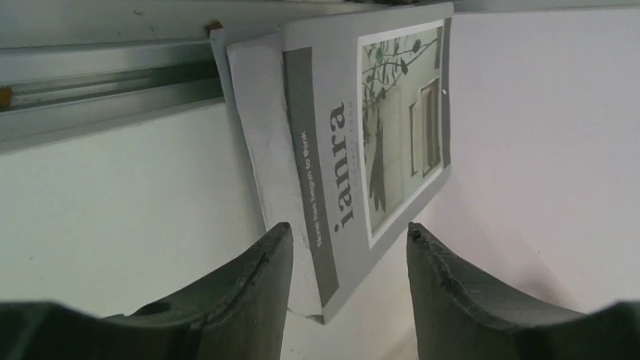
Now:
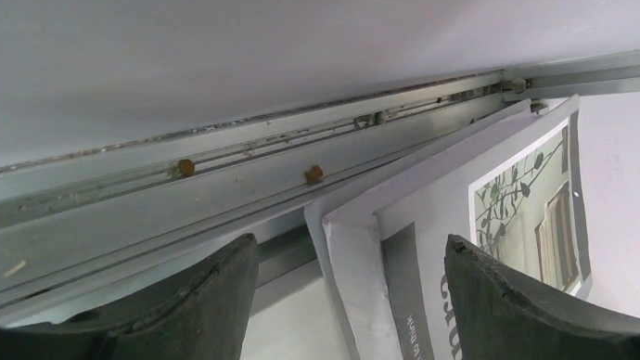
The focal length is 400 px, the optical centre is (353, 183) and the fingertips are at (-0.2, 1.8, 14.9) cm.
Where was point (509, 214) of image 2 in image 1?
[389, 82]
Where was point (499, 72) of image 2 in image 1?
out of view
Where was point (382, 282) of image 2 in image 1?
[282, 97]
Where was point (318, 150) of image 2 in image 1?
[219, 7]
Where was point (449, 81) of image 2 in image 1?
out of view
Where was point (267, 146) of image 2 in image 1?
out of view
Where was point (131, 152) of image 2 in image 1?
out of view
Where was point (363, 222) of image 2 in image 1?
[266, 40]
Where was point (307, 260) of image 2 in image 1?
[207, 97]
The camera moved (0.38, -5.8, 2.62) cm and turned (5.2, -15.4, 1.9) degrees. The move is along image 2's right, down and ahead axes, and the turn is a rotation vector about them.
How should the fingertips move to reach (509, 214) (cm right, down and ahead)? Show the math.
In image 1: (389, 82)
Lens distortion: small
With the camera's turn undone = (389, 82) rotated by (-5.2, 15.4, -1.9) degrees = (498, 112)
Parallax in y = 112 - 214 = -102 px
Pixels from centre = 112 - 183 = -71 px
Depth = (focal length × move down - pixels from centre × move ahead) / parallax = (400 × (-5.8) - (-71) × 2.62) / (-102) = (-2320 - (-186.02)) / (-102) = -2133.98 / (-102) = 20.9 cm
Right of the camera = (x - centre x) × depth / focal length = (509 - 353) × 20.9 / 400 = 8.2 cm
Down from the camera = (y - centre y) × depth / focal length = (214 - 183) × 20.9 / 400 = 1.6 cm
Offset = (right, down, depth) - fingertips = (8.2, 1.6, 20.9) - (-0.2, 1.8, 14.9) = (8.4, -0.2, 6.0) cm
Would closing now pinch that exact spot? no
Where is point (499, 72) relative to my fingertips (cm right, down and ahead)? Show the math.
In image 1: out of view, so can't triangulate
Depth by eye ≈ 32.1 cm
Right of the camera = (x - centre x) × depth / focal length = (499 - 353) × 32.1 / 400 = 11.7 cm
Down from the camera = (y - centre y) × depth / focal length = (72 - 183) × 32.1 / 400 = -8.9 cm
Offset = (right, down, depth) - fingertips = (11.7, -8.9, 32.1) - (-0.2, 1.8, 14.9) = (11.9, -10.7, 17.2) cm
Would closing now pinch that exact spot? no
